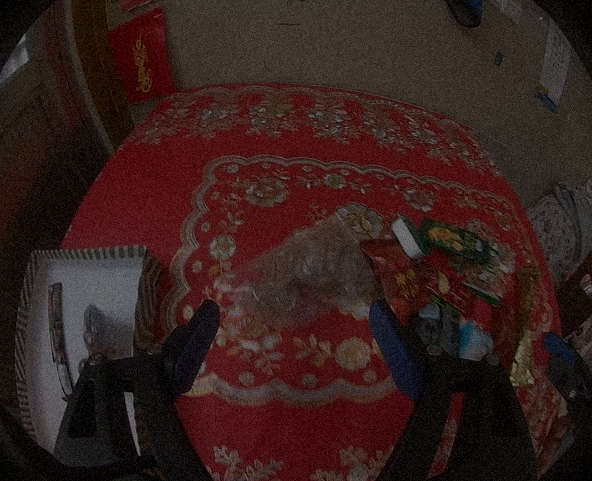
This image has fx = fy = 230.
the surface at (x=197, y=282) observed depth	0.195 metres
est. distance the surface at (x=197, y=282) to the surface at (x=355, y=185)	0.212 metres
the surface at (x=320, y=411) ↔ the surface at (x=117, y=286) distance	0.224 metres
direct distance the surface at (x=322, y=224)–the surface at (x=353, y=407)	0.173 metres
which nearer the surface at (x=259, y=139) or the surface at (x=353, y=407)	The surface at (x=353, y=407)
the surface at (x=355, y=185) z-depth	0.271 metres
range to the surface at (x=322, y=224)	0.224 metres
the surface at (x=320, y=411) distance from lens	0.146 metres
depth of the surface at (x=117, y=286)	0.179 metres
